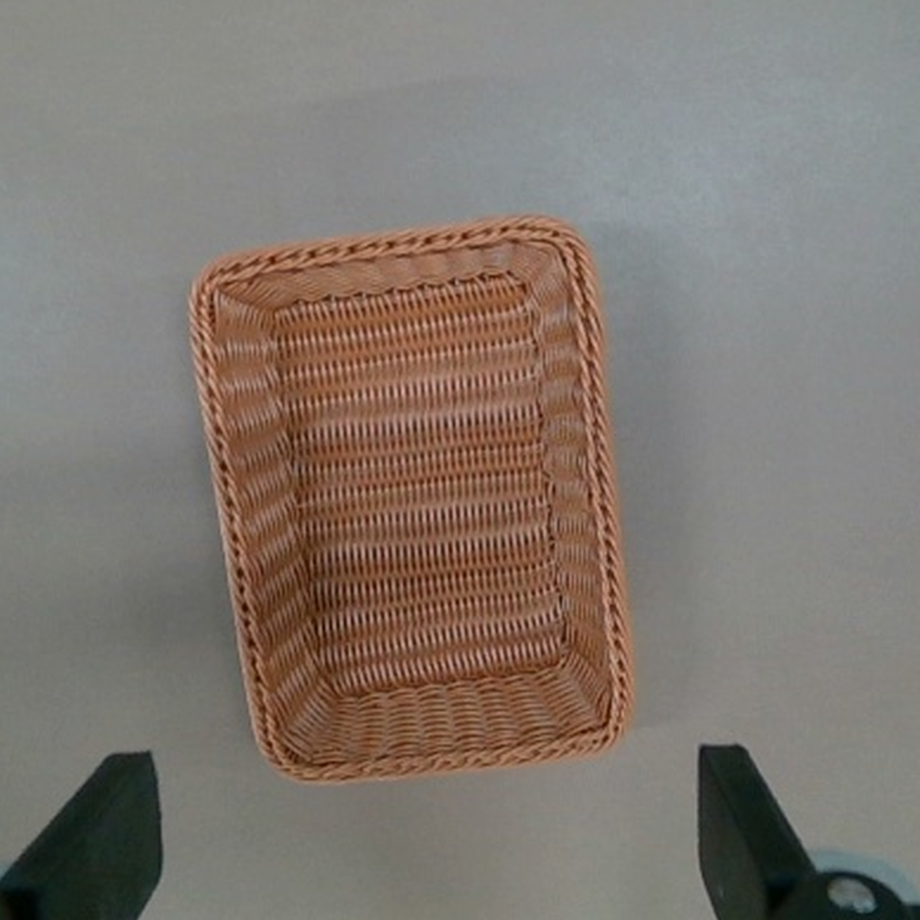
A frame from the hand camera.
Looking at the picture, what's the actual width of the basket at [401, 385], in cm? About 24.4cm.
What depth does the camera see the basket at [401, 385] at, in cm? About 61.1cm.
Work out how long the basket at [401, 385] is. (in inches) About 13.5in.
